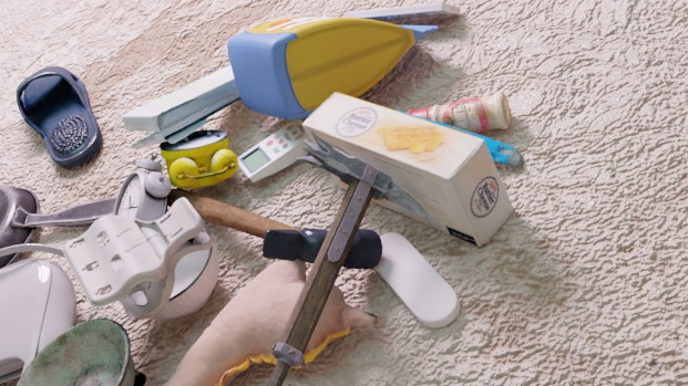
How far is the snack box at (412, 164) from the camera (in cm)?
102.8
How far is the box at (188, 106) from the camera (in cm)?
124.9
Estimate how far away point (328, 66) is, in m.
1.146
